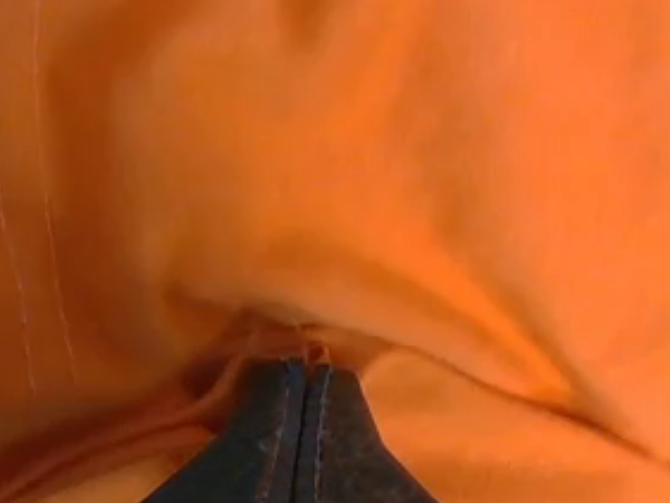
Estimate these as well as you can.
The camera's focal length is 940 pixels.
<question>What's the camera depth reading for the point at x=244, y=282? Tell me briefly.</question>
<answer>Estimated at 5.3 inches.</answer>
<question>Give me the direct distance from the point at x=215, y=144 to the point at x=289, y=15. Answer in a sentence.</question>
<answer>I get 0.8 inches.</answer>
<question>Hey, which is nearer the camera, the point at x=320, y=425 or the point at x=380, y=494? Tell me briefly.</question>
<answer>The point at x=380, y=494.</answer>
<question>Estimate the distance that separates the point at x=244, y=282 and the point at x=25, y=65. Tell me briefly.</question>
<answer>Approximately 1.7 inches.</answer>
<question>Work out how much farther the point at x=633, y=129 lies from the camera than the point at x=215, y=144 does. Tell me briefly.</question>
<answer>1.4 inches.</answer>
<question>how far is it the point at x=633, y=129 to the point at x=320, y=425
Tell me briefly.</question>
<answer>About 3.4 inches.</answer>
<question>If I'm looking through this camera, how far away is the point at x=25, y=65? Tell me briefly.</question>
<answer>About 4.5 inches from the camera.</answer>
